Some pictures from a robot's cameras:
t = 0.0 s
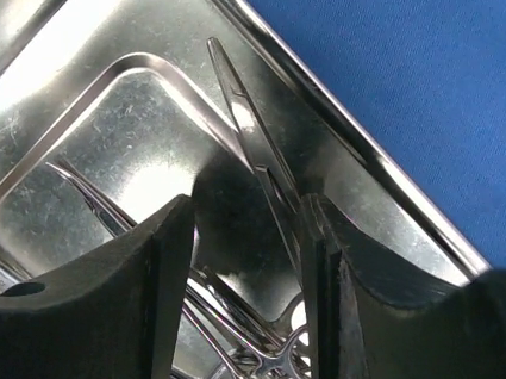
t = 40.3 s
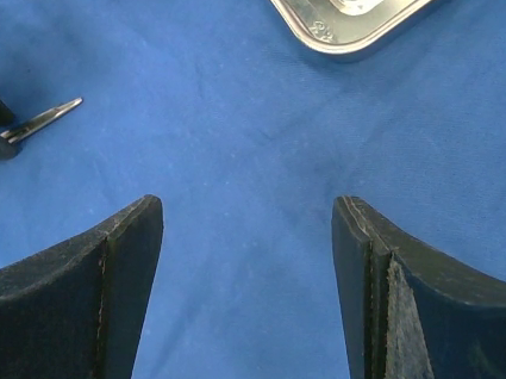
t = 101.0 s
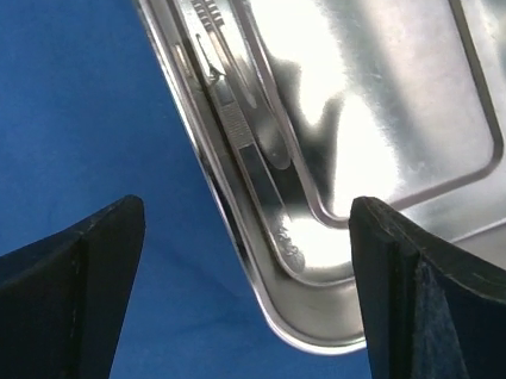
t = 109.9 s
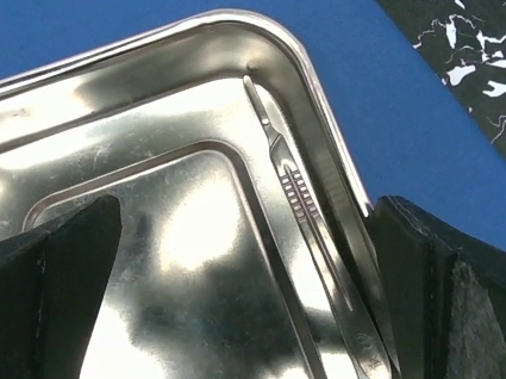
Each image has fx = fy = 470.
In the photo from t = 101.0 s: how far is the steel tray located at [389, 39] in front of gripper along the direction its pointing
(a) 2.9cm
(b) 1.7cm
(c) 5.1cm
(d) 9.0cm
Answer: (d) 9.0cm
